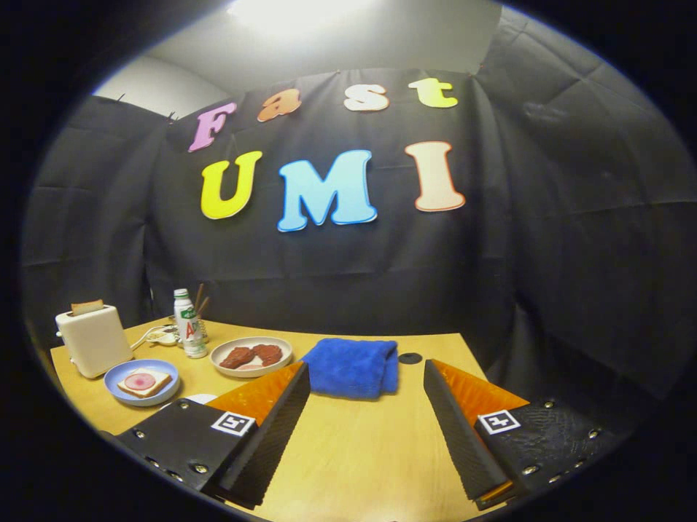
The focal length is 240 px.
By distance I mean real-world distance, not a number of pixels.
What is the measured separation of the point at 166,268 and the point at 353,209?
815 millimetres

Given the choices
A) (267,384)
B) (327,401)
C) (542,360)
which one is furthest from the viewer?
(542,360)

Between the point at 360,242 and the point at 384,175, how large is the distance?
215mm

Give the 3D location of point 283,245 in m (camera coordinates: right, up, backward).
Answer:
(-0.187, 0.050, -0.654)

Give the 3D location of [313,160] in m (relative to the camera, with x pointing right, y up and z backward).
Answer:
(-0.107, 0.340, -0.630)

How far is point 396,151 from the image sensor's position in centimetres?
55.7

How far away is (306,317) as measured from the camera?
642 millimetres

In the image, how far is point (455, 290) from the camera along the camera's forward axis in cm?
56.4

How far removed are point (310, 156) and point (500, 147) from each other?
528mm

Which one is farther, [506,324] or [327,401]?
[506,324]

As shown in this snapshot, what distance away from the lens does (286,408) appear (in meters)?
0.089

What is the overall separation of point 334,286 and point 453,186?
43.7cm

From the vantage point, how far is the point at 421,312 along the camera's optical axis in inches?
22.94

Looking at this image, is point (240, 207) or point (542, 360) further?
point (240, 207)

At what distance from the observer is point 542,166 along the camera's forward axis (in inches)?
14.23

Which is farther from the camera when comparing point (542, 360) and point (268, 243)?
point (268, 243)

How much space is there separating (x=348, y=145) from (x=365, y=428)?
0.724 metres

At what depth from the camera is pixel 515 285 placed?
1.577 ft

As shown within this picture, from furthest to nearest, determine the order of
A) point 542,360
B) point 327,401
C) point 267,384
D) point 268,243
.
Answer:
point 268,243
point 542,360
point 327,401
point 267,384

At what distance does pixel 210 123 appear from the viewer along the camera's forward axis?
679 millimetres

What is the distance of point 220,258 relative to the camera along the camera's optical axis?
2.286 feet

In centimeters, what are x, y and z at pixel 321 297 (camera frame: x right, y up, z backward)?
(-7.4, -11.4, -63.5)

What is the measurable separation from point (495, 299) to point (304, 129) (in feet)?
2.630
